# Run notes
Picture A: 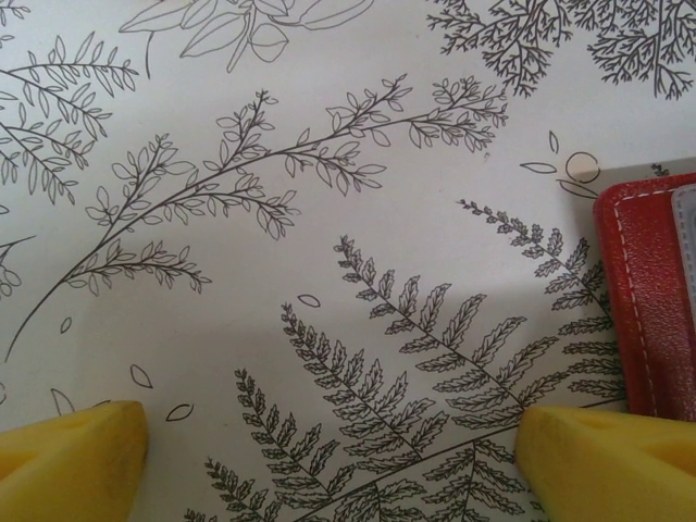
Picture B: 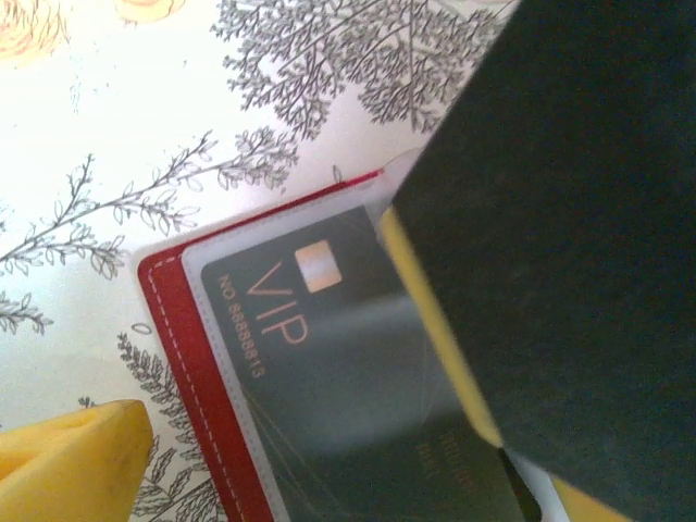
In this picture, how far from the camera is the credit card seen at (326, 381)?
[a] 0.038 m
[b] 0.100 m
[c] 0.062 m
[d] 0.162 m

[b] 0.100 m

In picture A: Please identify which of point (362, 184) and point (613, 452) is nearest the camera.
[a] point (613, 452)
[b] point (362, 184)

[a] point (613, 452)

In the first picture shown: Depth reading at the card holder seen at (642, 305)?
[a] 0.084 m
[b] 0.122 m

[a] 0.084 m

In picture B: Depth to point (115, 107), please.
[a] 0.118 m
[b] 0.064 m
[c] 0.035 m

[a] 0.118 m

